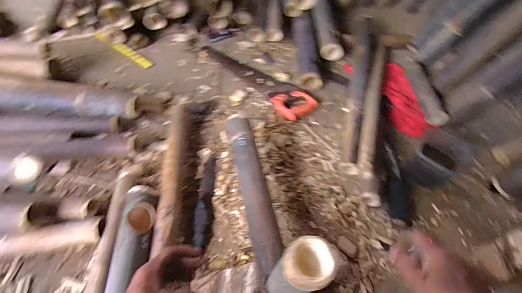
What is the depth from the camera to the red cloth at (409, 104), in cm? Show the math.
Edges: (387, 63), (422, 135)
Actual size across the view ~ 27.7 cm
Size in the image = sqrt((422 - 387)**2 + (135 - 63)**2) = 80 px
Focal length ~ 270 px
Distance from the camera = focal length * actual size / size in the image = 270 * 27.7 / 80 = 93.5 cm
